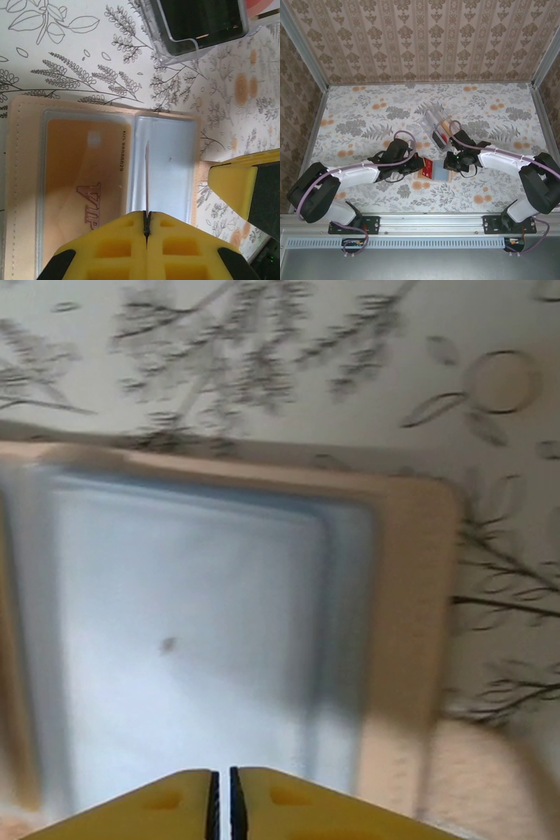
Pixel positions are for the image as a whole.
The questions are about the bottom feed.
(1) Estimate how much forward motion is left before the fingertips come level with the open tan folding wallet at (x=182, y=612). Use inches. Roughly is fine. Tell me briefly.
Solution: Looks like 1 inch.
